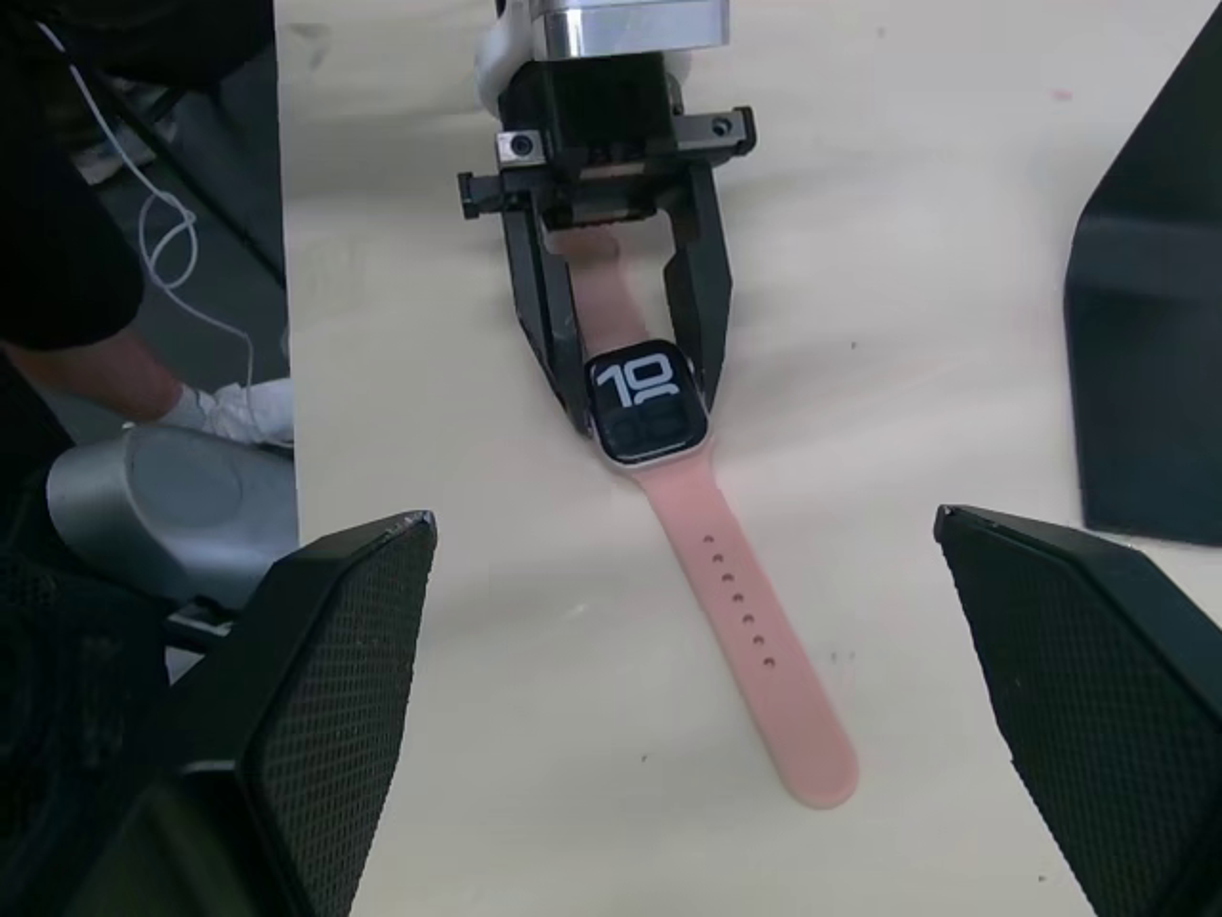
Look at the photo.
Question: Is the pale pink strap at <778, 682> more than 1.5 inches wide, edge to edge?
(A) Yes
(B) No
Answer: (B) No

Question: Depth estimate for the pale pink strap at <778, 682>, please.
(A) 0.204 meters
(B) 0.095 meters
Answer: (A) 0.204 meters

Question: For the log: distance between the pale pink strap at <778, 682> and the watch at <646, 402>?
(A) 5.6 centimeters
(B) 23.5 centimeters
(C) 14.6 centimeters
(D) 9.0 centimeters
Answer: (D) 9.0 centimeters

